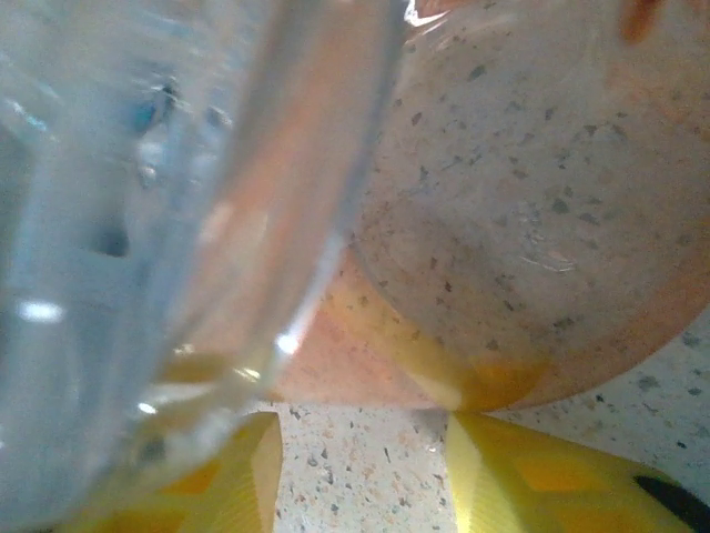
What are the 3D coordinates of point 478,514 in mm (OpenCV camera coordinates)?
(20, 40, 71)

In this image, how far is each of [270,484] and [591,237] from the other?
8.0cm

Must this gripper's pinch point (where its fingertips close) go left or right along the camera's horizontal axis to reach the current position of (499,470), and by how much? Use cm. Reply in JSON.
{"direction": "right", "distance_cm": 2.0}

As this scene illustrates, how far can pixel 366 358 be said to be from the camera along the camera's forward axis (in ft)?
0.403

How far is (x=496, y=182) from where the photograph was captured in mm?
101

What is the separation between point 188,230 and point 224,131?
1.67 inches

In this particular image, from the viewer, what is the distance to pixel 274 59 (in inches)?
6.11

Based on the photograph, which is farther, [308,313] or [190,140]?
[190,140]

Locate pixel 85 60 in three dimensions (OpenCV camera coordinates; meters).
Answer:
(-0.124, -0.097, 0.198)

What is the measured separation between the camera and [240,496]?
0.211 ft

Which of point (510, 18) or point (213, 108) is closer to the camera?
point (510, 18)

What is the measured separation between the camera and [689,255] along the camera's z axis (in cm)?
7.6

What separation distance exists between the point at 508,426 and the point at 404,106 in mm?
84

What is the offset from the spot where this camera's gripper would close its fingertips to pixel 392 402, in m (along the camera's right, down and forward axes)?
(0.008, 0.001, 0.024)

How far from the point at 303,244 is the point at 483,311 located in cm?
6.6

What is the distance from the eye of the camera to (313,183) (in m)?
0.142

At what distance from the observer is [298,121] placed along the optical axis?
14.7cm

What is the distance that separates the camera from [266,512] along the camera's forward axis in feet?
0.264

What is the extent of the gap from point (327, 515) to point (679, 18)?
5.78 inches

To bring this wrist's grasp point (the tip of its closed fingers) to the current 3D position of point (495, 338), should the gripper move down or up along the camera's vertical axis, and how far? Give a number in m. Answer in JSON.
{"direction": "up", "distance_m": 0.019}

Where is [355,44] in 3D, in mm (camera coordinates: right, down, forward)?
(0, -68, 130)

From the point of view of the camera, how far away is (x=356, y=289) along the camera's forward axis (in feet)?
0.413

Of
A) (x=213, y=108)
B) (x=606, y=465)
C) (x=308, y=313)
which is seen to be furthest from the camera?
(x=213, y=108)

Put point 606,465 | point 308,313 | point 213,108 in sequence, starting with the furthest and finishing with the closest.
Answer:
point 213,108 > point 308,313 > point 606,465

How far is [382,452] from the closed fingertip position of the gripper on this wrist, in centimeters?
3.0

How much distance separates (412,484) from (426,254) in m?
0.059
